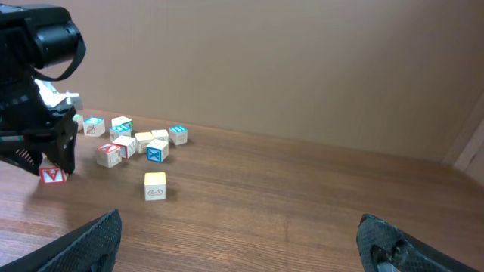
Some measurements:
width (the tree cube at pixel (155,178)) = 3 cm
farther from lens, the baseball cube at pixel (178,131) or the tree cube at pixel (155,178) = The baseball cube
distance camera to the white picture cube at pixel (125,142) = 45 cm
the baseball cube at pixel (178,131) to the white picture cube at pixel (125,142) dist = 11 cm
